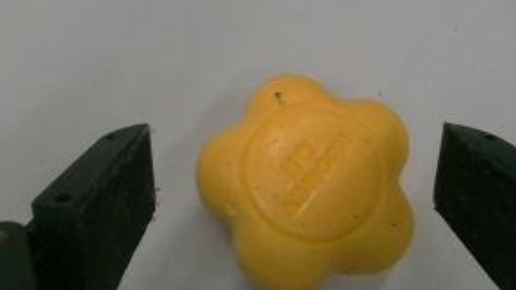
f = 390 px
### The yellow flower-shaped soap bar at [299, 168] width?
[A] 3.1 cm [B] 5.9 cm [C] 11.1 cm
[B] 5.9 cm

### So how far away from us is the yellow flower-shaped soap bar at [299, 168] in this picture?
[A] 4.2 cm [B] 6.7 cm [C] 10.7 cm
[C] 10.7 cm

